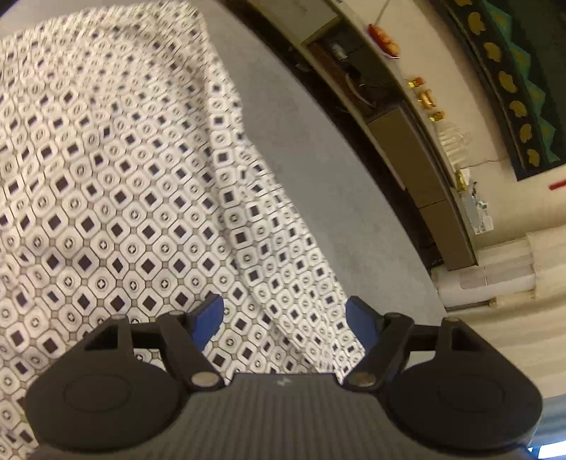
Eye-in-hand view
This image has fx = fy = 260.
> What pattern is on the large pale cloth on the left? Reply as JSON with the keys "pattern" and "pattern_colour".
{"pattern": "small repeated motifs", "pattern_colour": "dark"}
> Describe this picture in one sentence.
A black gripper with blue pads is over a white cloth with a dark repeating pattern, in a room with a grey floor, a long low cabinet and pale curtains.
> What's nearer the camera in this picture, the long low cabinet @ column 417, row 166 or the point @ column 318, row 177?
The point @ column 318, row 177.
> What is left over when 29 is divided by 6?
The remainder is 5.
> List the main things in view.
Gripper, patterned cloth, floor, low cabinet, curtains, dark wall hanging
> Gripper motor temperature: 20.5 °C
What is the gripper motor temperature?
20.5 °C
